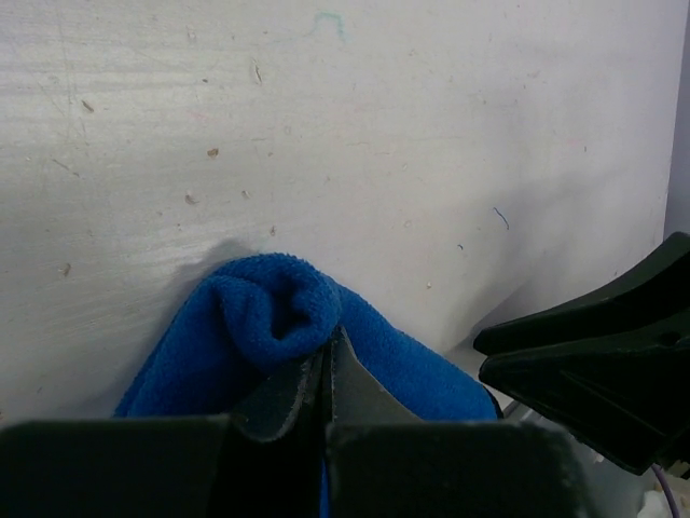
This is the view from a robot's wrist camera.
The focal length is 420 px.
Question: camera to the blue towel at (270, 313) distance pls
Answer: Around 4.8 in.

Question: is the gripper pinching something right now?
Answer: yes, it's got some fabric pinched between its jaws.

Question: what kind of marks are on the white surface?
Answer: small chips, scratches and pen marks

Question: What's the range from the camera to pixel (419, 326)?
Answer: I'd say 8.1 in.

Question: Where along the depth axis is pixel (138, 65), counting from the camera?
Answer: The depth is 4.2 in.

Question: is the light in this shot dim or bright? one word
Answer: dim

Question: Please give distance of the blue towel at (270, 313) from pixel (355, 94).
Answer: Best guess: 3.5 in.

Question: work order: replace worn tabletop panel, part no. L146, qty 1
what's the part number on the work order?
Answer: the part number is L146.

